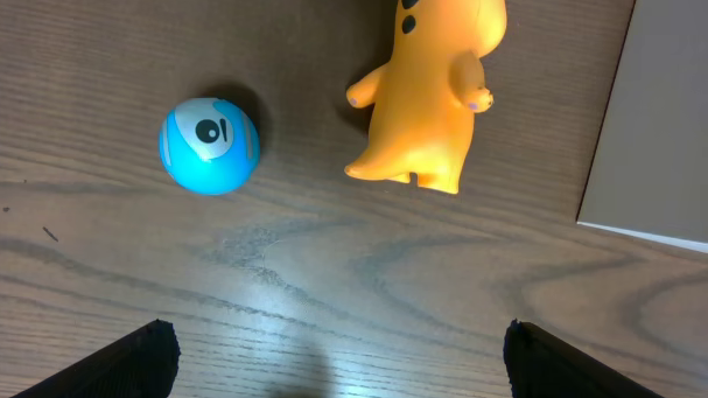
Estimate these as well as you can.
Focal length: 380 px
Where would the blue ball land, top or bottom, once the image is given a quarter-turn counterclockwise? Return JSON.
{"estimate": "bottom"}
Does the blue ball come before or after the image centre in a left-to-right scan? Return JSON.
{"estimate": "before"}
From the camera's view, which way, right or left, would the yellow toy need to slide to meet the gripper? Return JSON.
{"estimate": "left"}
